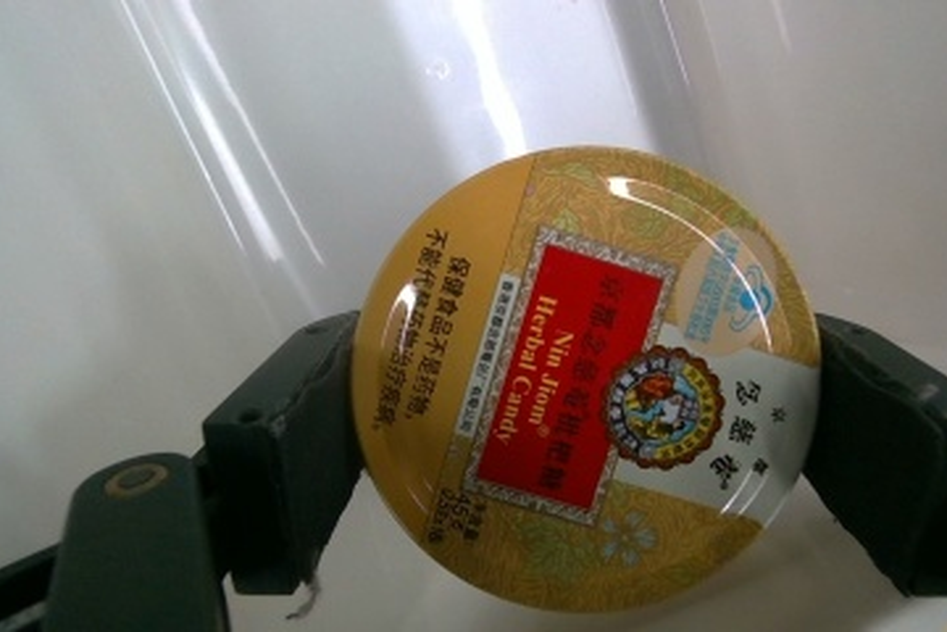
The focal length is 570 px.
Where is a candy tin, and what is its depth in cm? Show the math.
Pixel: (582, 385)
Edge pixels: (353, 379), (816, 379)
Size in the image = 816 − 353 = 463 px
Actual size ≈ 6.8 cm
Depth = focal length × actual size ÷ size in the image = 570 × 6.8 ÷ 463 = 8.4 cm
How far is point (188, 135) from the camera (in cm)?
16.2
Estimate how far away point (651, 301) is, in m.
0.081
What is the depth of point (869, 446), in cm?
7.8
